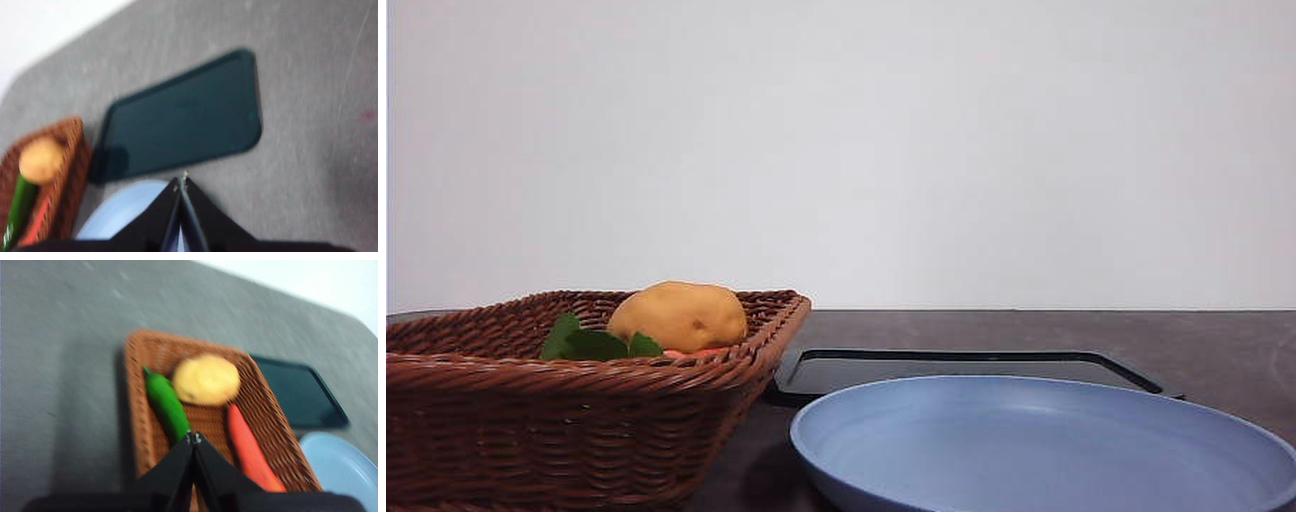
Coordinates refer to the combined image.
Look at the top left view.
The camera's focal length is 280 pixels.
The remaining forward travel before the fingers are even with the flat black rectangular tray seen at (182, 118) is 25 centimetres.
